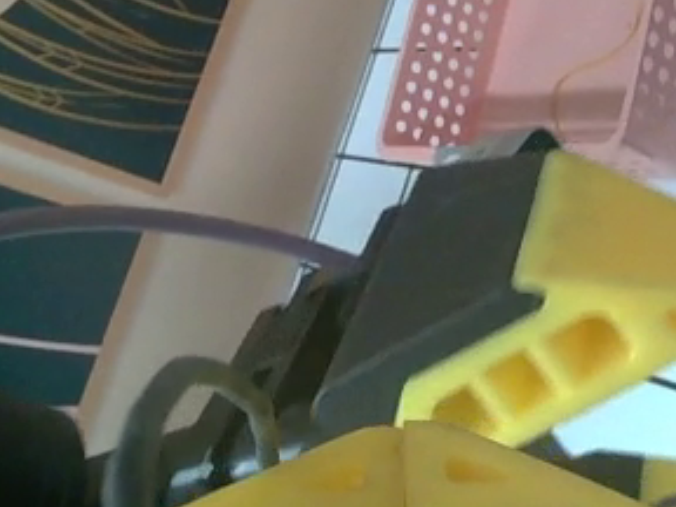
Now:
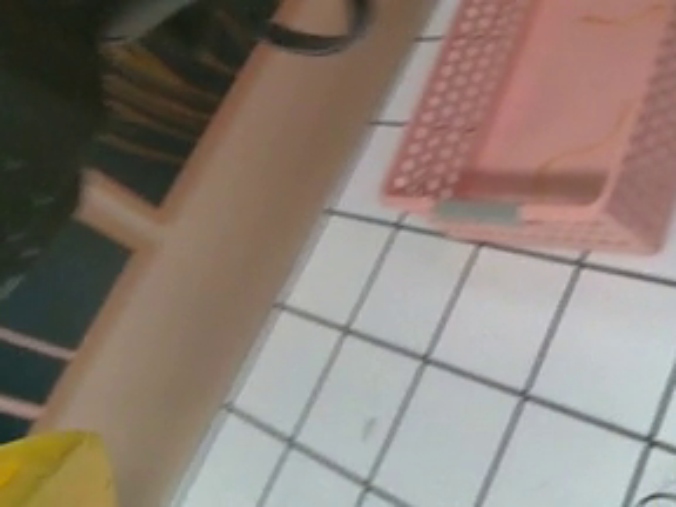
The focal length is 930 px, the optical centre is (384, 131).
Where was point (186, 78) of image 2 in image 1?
[163, 40]
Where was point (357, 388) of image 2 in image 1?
hidden
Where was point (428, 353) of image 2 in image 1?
hidden
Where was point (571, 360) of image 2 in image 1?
hidden
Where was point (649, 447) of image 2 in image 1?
out of view
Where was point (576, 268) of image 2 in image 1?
hidden
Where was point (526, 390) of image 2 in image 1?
hidden
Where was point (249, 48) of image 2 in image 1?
out of view
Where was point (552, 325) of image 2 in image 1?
hidden
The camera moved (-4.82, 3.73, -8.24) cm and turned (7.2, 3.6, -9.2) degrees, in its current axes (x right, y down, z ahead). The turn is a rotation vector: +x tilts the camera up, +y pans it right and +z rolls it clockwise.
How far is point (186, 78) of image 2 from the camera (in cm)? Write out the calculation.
Match in image 1: (163, 40)
Lens distortion: small
Without the rotation = (163, 40) rotated by (-7.2, -3.6, 9.2) degrees = (110, 117)
Parallax in x = 110 - 186 = -76 px
Pixels from centre = 110 - 384 = -274 px
Depth = (focal length × move right - pixels from centre × move ahead) / parallax = (930 × (-4.82) - (-274) × (-8.24)) / (-76) = (-4482.6 - 2257.76) / (-76) = -6740.36 / (-76) = 88.7 cm
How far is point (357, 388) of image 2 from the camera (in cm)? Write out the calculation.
Match in image 1: hidden, so can't triangulate
Estimated depth ≈ 73.4 cm
